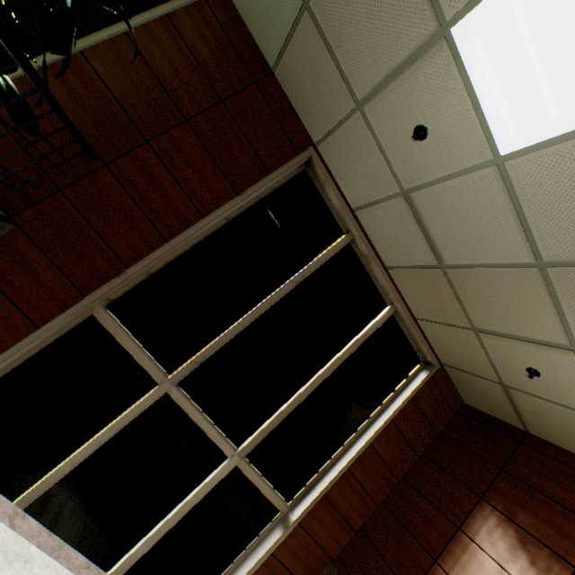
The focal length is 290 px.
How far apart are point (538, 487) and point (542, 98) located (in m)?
4.44

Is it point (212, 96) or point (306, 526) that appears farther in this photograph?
point (306, 526)

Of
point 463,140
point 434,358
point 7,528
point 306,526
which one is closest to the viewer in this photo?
point 463,140

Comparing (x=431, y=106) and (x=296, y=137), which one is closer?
(x=431, y=106)

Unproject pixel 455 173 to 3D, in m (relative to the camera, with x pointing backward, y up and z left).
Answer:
(-2.59, 1.02, -1.52)

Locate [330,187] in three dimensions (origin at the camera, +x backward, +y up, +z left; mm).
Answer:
(-3945, 1375, -586)

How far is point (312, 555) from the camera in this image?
4156 mm

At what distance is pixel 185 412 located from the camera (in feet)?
11.8

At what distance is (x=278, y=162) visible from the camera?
3676 mm

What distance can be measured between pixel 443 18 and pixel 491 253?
196cm

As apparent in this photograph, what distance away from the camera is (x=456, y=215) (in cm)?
283

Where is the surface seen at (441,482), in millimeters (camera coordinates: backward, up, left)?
(-4312, -2931, -2311)

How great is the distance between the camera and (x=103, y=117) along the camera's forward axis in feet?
9.77

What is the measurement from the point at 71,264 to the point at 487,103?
390cm

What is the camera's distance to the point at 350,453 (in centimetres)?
436

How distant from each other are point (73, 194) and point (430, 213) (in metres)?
3.71

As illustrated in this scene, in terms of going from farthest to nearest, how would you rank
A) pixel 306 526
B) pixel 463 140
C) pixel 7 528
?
pixel 306 526 > pixel 7 528 > pixel 463 140

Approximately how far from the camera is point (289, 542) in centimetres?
402

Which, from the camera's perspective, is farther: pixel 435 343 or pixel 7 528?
pixel 435 343

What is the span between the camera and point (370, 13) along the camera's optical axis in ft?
7.50

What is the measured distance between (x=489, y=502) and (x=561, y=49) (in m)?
4.85

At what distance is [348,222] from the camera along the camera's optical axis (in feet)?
13.6

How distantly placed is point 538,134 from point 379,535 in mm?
5209
